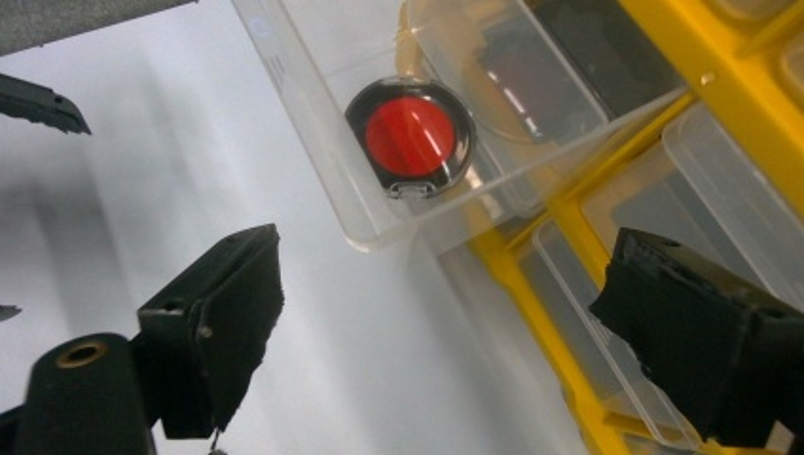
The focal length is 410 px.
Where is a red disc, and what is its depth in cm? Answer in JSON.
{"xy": [408, 127], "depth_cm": 19.1}
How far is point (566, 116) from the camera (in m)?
0.163
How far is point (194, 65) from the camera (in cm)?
33.8
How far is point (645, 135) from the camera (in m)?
0.133
